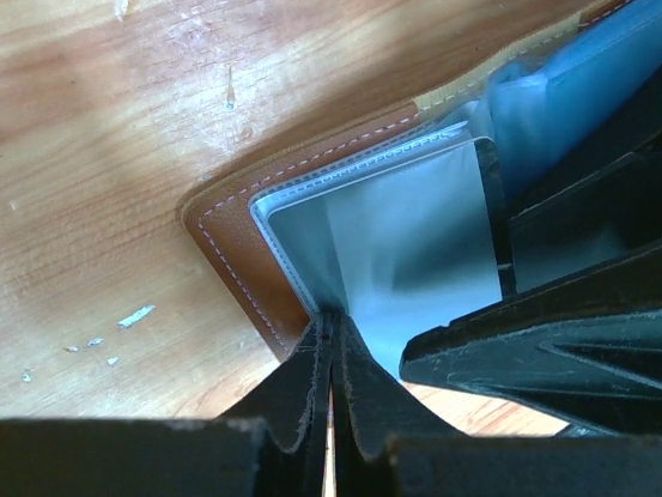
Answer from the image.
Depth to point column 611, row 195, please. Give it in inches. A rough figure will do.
Approximately 5 in

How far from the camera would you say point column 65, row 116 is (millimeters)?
Approximately 95 mm

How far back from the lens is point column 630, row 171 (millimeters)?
Approximately 119 mm

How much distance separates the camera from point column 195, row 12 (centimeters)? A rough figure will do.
Approximately 10 cm

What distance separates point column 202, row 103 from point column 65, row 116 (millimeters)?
Approximately 26 mm

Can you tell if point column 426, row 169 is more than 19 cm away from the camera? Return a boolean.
False

